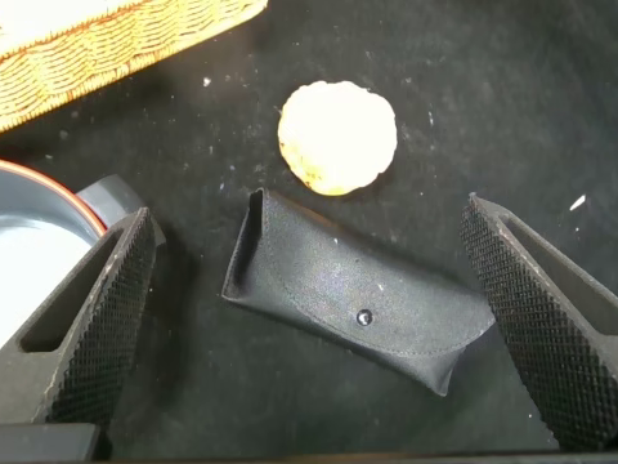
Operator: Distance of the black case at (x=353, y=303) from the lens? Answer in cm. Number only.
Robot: 25
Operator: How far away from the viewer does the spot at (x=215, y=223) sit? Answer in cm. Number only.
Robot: 27
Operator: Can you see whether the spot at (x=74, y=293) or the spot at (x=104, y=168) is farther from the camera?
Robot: spot at (x=104, y=168)
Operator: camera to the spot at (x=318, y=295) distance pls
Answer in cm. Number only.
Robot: 24
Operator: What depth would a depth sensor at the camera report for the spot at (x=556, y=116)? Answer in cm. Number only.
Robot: 38
